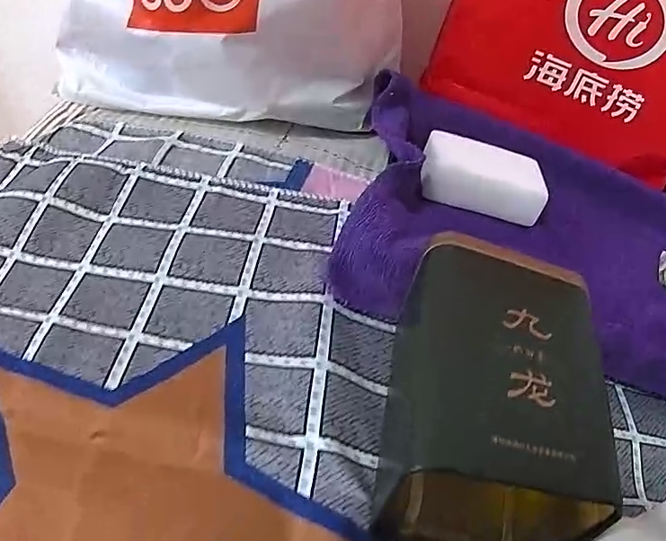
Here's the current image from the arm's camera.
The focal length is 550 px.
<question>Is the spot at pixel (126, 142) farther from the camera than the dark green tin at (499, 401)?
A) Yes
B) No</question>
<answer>A) Yes</answer>
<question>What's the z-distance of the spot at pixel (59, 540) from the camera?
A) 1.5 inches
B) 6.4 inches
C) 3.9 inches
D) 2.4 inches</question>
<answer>B) 6.4 inches</answer>
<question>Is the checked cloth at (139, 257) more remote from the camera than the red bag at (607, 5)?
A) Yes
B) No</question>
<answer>B) No</answer>
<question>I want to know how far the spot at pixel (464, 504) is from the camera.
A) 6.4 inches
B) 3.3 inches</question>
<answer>A) 6.4 inches</answer>
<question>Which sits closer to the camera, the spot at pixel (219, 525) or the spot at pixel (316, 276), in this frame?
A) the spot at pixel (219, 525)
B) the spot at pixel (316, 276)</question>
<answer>A) the spot at pixel (219, 525)</answer>
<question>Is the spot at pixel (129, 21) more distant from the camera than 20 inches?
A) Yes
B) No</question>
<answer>B) No</answer>
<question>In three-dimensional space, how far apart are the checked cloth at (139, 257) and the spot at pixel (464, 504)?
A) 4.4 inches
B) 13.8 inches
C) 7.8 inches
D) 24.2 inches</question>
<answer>C) 7.8 inches</answer>
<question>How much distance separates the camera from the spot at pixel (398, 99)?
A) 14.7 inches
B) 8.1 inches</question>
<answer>A) 14.7 inches</answer>
